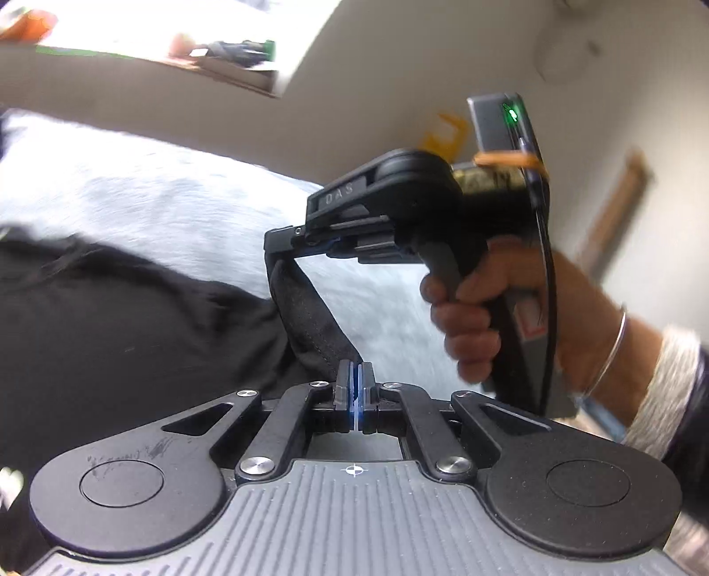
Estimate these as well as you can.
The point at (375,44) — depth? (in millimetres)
1091

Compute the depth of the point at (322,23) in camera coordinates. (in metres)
0.965

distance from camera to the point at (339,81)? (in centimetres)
115.4

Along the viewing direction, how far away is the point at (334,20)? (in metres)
0.968

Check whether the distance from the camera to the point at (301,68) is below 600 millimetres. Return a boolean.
False

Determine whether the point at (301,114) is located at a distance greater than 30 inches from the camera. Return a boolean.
True

